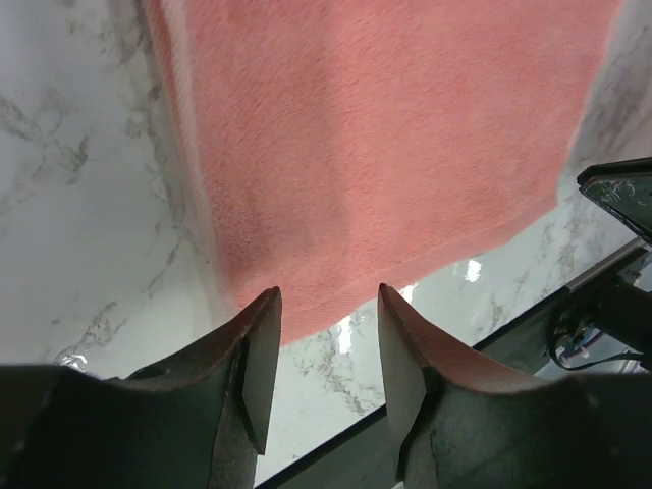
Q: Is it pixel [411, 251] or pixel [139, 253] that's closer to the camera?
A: Pixel [139, 253].
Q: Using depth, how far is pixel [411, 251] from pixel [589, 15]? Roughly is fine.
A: 15 cm.
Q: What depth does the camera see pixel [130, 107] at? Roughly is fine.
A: 12 cm.
